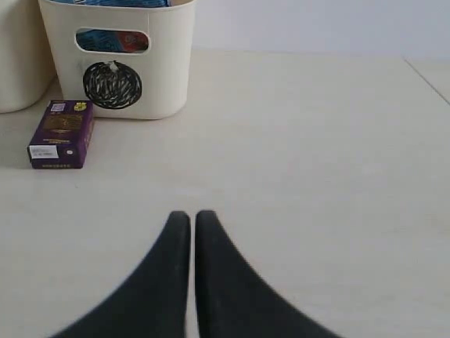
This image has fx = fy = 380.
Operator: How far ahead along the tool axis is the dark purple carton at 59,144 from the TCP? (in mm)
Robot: 256 millimeters
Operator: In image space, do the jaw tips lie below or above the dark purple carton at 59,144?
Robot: below
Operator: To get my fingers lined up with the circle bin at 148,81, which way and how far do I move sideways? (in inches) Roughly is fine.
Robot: left 2 inches
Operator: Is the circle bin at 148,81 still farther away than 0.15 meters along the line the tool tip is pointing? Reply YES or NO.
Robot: YES
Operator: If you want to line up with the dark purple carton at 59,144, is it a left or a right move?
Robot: left
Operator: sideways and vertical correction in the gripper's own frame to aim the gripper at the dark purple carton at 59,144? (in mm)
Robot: left 134 millimeters; down 72 millimeters
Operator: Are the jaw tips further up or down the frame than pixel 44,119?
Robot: down
